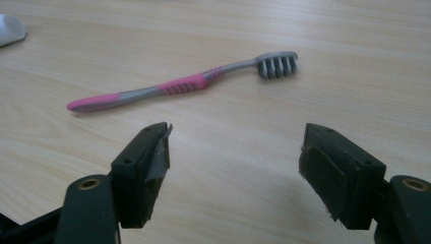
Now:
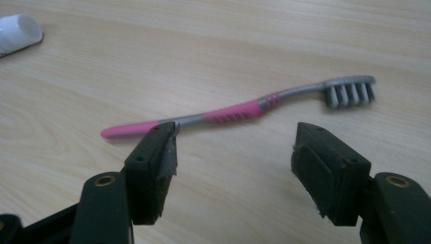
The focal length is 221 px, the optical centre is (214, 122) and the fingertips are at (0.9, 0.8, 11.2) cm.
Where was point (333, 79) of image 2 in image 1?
[264, 55]
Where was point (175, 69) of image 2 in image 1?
[139, 56]
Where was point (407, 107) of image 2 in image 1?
[322, 75]
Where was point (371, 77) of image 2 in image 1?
[293, 53]
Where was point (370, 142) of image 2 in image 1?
[299, 104]
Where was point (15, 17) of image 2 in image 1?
[1, 16]
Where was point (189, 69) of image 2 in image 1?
[151, 56]
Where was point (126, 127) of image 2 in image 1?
[91, 101]
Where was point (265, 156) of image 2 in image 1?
[210, 118]
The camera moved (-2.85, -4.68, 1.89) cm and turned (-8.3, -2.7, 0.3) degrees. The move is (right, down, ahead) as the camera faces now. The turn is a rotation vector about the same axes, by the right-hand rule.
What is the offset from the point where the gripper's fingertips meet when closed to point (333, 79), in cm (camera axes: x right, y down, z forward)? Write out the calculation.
Match in image 1: (264, 55)
Lens distortion: small
Corrected for the turn = (264, 55) rotated by (8.3, 2.7, -0.3) degrees = (278, 17)
Shift in y = 17 - 79 = -62 px
Pixels from centre = 17 - 122 = -105 px
Depth = (focal length * move down - pixels from centre * move ahead) / shift = (221 * (-4.68) - (-105) * 1.89) / (-62) = (-1034.28 - (-198.45)) / (-62) = -835.83 / (-62) = 13.5 cm
Right of the camera = (x - centre x) * depth / focal length = (333 - 214) * 13.5 / 221 = 7.3 cm
Down from the camera = (y - centre y) * depth / focal length = (79 - 122) * 13.5 / 221 = -2.6 cm
Offset = (right, down, depth) - fingertips = (7.3, -2.6, 13.5) - (0.9, 0.8, 11.2) = (6.4, -3.4, 2.3) cm
Would the fingertips close on that exact spot? no
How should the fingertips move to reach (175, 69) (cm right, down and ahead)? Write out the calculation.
Match in image 1: (139, 56)
Lens distortion: small
Corrected for the turn = (139, 56) rotated by (8.3, 2.7, -0.3) degrees = (146, 21)
Shift in y = 21 - 69 = -48 px
Pixels from centre = 21 - 122 = -101 px
Depth = (focal length * move down - pixels from centre * move ahead) / shift = (221 * (-4.68) - (-101) * 1.89) / (-48) = (-1034.28 - (-190.89)) / (-48) = -843.39 / (-48) = 17.6 cm
Right of the camera = (x - centre x) * depth / focal length = (175 - 214) * 17.6 / 221 = -3.1 cm
Down from the camera = (y - centre y) * depth / focal length = (69 - 122) * 17.6 / 221 = -4.2 cm
Offset = (right, down, depth) - fingertips = (-3.1, -4.2, 17.6) - (0.9, 0.8, 11.2) = (-4.0, -5.0, 6.4) cm
Would the fingertips close on that exact spot? no
